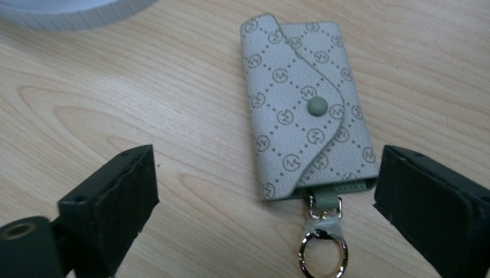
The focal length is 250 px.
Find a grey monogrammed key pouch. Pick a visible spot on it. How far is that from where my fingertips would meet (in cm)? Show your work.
Where the fingertips would meet: at (264, 153), depth: about 11.2 cm
Grey monogrammed key pouch: at (313, 146), depth: about 12.4 cm
Forward = object depth - fingertip depth = 12.4 - 11.2 = 1.2 cm
Right of the fingertips: about 2.5 cm
Down from the fingertips: about -0.3 cm
Distance = sqrt(forward^2 + right^2 + down^2) = sqrt(1.2^2 + 2.5^2 + (-0.3)^2) = 2.8 cm
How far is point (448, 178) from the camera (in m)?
0.065
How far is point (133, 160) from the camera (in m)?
0.078
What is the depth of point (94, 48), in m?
0.165
